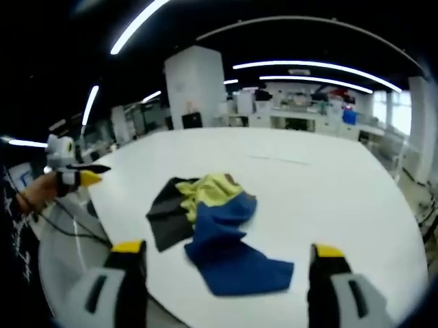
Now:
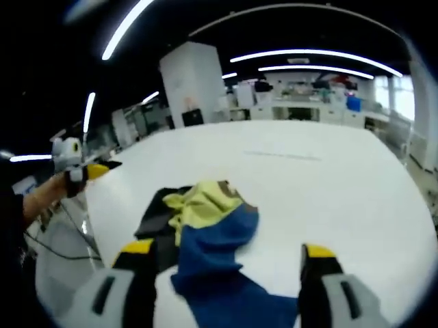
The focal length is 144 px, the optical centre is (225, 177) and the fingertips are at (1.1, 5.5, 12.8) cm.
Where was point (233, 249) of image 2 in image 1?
[237, 224]
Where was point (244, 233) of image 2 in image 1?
[245, 213]
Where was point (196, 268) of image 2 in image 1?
[210, 234]
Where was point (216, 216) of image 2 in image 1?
[223, 199]
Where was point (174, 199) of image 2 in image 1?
[185, 187]
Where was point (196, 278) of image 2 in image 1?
[207, 245]
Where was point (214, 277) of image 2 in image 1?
[222, 245]
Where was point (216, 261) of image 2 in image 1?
[225, 230]
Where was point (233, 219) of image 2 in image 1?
[236, 202]
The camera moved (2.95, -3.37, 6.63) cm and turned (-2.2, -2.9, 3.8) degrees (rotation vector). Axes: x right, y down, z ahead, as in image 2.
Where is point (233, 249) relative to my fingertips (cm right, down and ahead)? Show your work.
Same point in image 1: (237, 224)
Lens distortion: too large to triangulate
Depth by eye ≈ 20.9 cm
Right of the camera ≈ 1.4 cm
Down from the camera ≈ 11.5 cm
Offset = (right, down, depth) − fingertips = (1.4, 11.5, 20.9) − (1.1, 5.5, 12.8) = (0.3, 6.0, 8.1) cm
Between the fingers? no
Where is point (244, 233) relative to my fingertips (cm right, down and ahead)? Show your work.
Same point in image 1: (245, 213)
Lens distortion: too large to triangulate
Depth by eye ≈ 22.2 cm
Right of the camera ≈ 3.3 cm
Down from the camera ≈ 9.3 cm
Offset = (right, down, depth) − fingertips = (3.3, 9.3, 22.2) − (1.1, 5.5, 12.8) = (2.2, 3.8, 9.4) cm
Between the fingers? no
